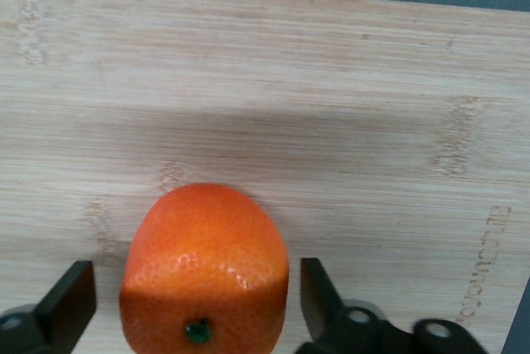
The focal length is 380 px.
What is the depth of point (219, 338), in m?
0.125
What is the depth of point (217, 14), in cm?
14.8
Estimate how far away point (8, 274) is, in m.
0.181
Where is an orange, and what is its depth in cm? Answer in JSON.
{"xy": [203, 295], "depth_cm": 12.2}
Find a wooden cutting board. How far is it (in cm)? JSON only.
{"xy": [72, 98], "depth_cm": 15.6}
